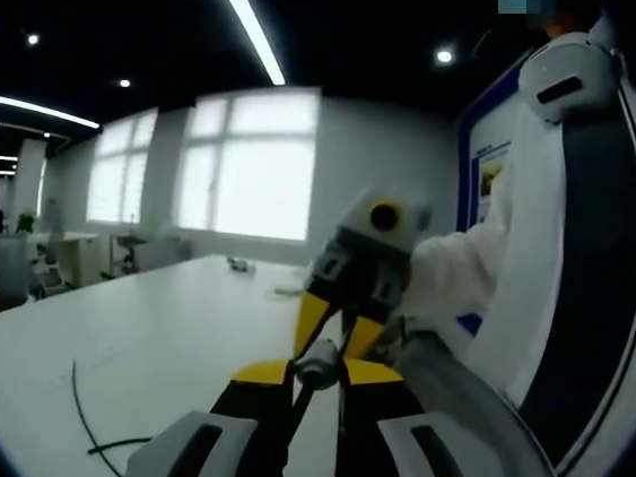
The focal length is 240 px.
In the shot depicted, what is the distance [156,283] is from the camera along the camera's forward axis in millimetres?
1040

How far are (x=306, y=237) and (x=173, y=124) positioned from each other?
2347mm

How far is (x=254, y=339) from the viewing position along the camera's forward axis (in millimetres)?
679

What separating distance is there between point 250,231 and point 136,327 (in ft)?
6.49

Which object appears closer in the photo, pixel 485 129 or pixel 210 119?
pixel 485 129

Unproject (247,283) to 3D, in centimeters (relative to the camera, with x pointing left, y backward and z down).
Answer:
(40.4, -132.2, 25.5)

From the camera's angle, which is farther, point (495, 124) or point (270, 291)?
point (495, 124)

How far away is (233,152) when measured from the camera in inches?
97.62

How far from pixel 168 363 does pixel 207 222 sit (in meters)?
2.32

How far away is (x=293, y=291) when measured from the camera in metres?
1.28

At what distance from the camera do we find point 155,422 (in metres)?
0.26

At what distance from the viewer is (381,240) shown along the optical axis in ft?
0.70

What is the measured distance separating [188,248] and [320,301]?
9.295 ft

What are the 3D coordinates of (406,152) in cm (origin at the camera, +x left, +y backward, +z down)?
(-93.9, -232.4, -93.2)

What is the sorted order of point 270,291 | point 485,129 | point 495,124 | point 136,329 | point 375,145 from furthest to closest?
1. point 375,145
2. point 485,129
3. point 495,124
4. point 270,291
5. point 136,329

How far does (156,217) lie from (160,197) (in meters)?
0.27

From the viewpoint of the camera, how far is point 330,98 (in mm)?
2360

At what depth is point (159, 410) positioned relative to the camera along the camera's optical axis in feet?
0.95

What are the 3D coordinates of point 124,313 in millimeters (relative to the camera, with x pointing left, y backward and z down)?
(701, -625, 262)

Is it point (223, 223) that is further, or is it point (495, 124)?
point (223, 223)

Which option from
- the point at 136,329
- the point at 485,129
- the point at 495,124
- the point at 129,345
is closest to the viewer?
the point at 129,345

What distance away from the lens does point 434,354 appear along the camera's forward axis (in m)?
0.28

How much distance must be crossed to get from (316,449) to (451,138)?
291.3cm
